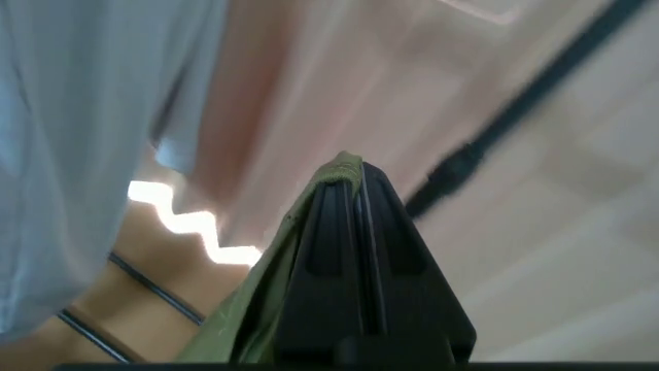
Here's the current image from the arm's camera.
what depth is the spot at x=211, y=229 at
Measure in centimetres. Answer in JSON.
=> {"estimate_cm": 95.6}
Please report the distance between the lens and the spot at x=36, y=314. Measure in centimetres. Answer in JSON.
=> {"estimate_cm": 57.0}
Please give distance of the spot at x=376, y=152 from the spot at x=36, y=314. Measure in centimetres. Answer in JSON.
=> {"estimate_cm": 67.1}
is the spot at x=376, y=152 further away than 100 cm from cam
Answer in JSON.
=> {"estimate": false}
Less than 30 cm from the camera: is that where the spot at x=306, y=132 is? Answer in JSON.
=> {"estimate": false}
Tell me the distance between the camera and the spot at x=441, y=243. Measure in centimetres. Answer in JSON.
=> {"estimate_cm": 73.5}
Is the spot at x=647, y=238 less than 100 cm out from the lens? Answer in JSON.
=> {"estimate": true}
